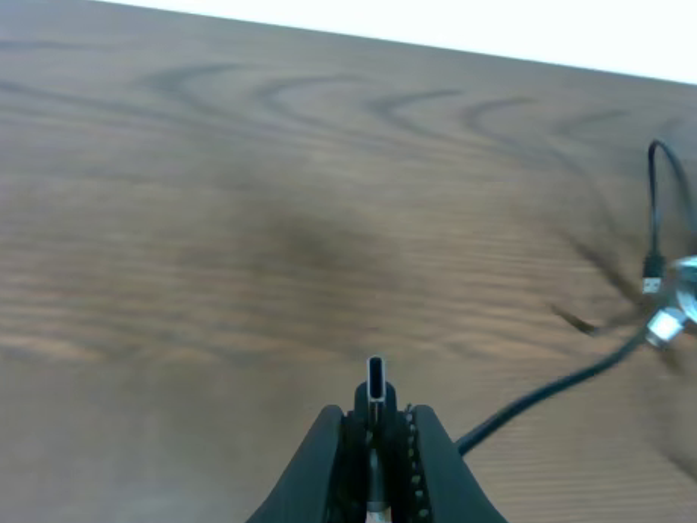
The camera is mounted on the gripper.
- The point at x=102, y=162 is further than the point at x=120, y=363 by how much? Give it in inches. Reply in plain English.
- That's about 2.6 inches.
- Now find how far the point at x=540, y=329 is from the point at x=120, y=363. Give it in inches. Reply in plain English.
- Close to 12.2 inches.
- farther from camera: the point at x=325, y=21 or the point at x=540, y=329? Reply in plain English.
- The point at x=325, y=21 is the farther one.
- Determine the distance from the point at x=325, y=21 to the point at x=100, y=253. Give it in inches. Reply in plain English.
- Roughly 12.4 inches.
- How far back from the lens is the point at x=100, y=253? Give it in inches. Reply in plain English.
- It's roughly 14.2 inches from the lens.
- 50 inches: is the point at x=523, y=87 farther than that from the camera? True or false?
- false
